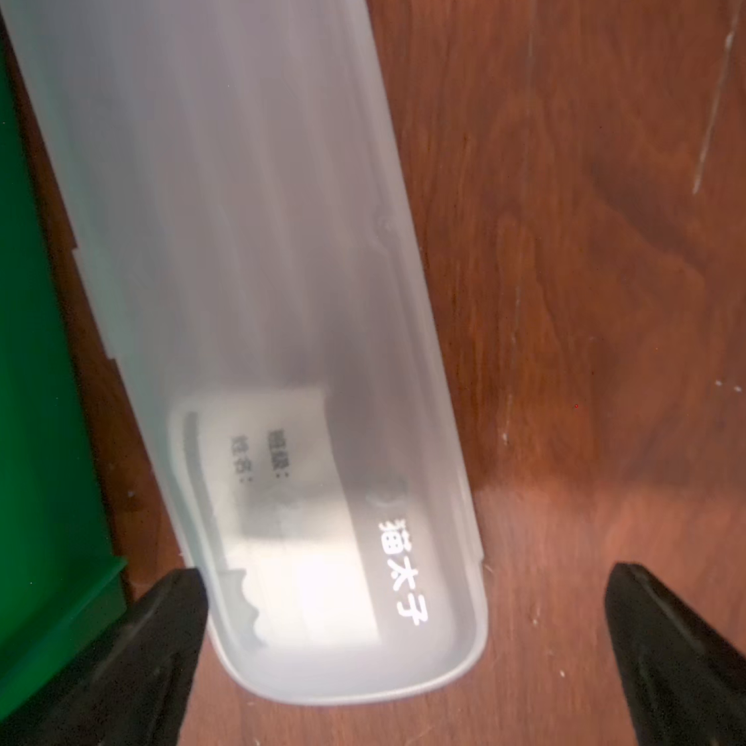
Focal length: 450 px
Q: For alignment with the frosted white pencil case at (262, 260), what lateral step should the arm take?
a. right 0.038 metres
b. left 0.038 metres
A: b
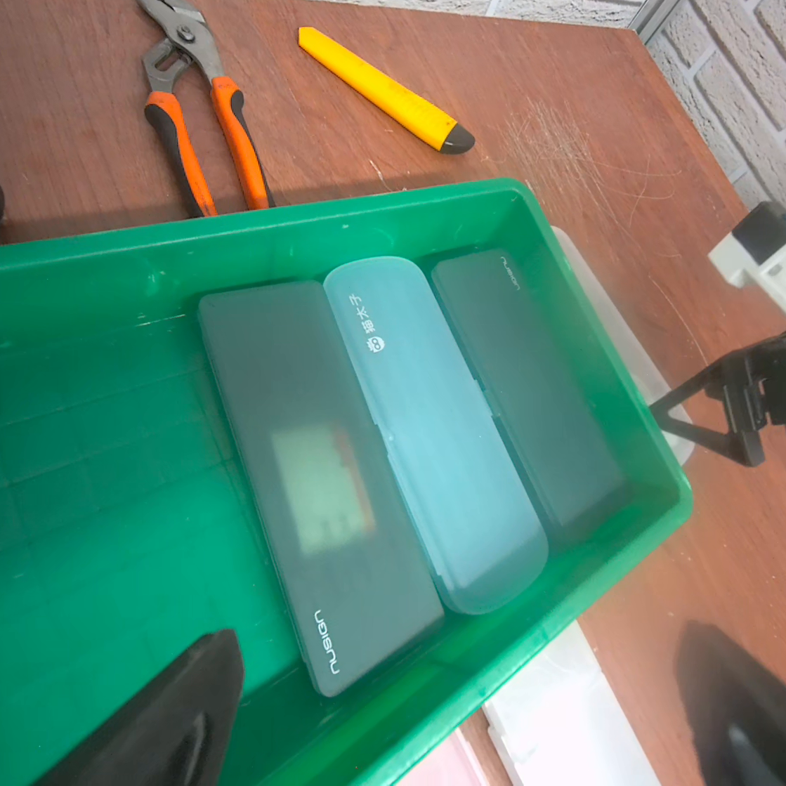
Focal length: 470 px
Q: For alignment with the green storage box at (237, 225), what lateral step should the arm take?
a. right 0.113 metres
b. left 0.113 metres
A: b
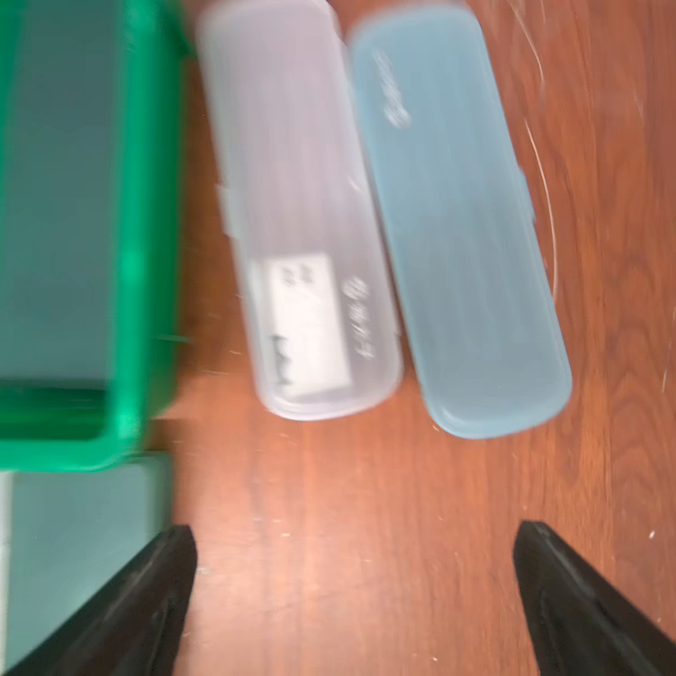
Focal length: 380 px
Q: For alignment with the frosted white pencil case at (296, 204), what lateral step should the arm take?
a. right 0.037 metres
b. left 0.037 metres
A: b
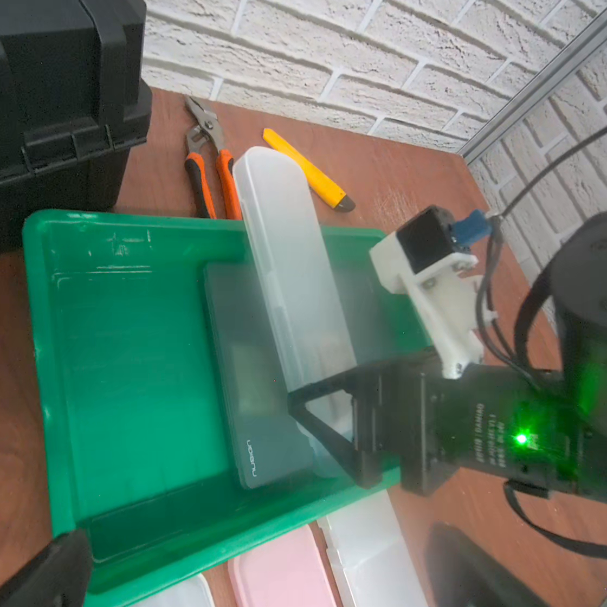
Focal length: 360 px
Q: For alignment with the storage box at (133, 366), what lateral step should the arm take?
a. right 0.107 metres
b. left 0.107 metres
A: b
